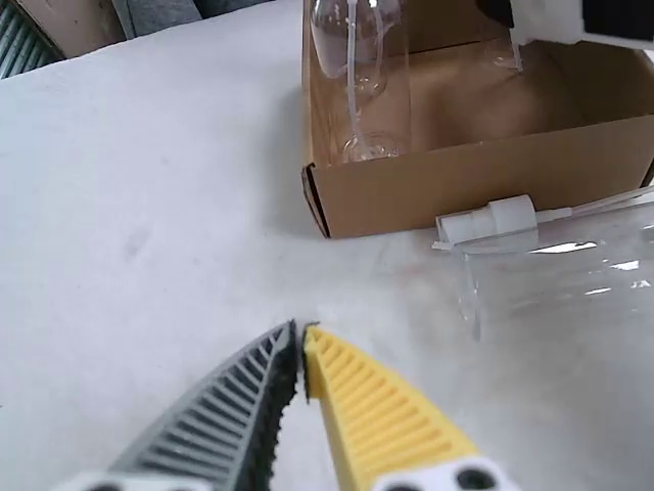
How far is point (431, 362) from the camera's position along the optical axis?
226 millimetres

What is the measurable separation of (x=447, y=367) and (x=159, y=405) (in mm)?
150

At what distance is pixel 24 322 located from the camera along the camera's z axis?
29.6cm

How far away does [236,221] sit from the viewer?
305 millimetres

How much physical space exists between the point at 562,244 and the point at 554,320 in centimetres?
4.6

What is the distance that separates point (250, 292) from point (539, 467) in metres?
0.168

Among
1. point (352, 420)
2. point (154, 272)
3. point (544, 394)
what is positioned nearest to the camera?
point (352, 420)

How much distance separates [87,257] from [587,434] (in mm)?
309

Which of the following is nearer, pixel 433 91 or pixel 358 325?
pixel 358 325

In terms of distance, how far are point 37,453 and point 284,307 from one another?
14.8 cm

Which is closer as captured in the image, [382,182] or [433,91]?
[382,182]

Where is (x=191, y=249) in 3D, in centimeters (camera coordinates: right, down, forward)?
(-8.9, 0.2, 29.9)

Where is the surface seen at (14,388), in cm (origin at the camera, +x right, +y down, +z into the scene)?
(-18.3, 8.2, 26.9)

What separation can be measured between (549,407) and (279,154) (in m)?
0.232

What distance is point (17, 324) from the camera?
0.297m

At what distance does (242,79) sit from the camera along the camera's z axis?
40.0 cm

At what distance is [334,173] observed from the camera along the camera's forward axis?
24.2 cm

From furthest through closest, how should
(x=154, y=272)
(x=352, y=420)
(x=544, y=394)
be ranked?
(x=154, y=272) > (x=544, y=394) > (x=352, y=420)

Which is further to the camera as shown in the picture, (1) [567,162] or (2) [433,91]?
(2) [433,91]

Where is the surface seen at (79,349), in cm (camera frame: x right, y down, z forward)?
(-14.8, 6.1, 27.4)

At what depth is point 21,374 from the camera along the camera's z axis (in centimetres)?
27.3

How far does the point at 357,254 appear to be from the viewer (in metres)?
0.271

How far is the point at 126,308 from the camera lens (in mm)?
284
